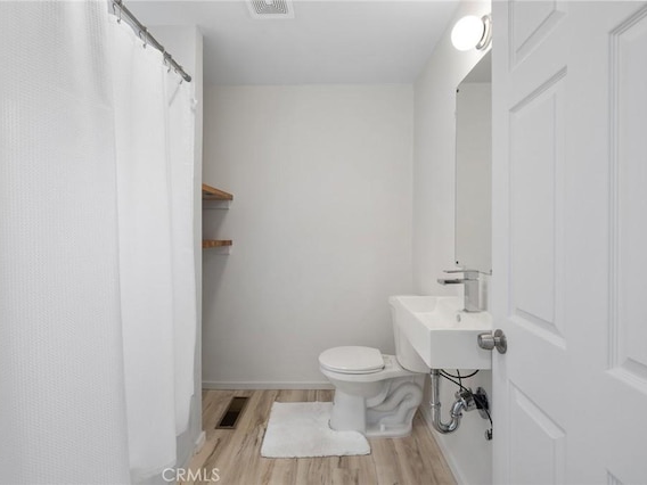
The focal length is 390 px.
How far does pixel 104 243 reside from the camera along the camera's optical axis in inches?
39.2

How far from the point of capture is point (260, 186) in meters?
3.02

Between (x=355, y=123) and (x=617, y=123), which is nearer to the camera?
(x=617, y=123)

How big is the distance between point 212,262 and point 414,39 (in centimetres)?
209

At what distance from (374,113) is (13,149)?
2.58m

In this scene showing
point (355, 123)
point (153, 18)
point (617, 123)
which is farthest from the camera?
point (355, 123)

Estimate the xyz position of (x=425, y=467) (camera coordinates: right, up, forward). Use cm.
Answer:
(53, -117, 200)

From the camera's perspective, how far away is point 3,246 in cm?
75

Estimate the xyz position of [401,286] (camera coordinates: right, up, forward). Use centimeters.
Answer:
(61, -34, 301)

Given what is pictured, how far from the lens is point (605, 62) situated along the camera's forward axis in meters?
0.65

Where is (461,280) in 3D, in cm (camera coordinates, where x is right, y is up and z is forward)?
(63, -17, 175)

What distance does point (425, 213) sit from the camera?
2.61m

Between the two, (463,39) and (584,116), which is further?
(463,39)

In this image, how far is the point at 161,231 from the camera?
142 cm

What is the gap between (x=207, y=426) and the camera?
2.43 metres

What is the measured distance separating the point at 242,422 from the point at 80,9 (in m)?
2.30

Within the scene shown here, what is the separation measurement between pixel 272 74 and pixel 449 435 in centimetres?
259

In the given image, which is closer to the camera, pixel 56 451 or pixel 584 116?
pixel 584 116

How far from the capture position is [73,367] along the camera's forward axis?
90cm

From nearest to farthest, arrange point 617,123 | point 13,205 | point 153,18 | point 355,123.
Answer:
point 617,123
point 13,205
point 153,18
point 355,123

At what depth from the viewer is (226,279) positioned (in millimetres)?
3031

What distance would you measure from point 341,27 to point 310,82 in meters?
0.81

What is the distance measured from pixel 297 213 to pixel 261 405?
1.43 m
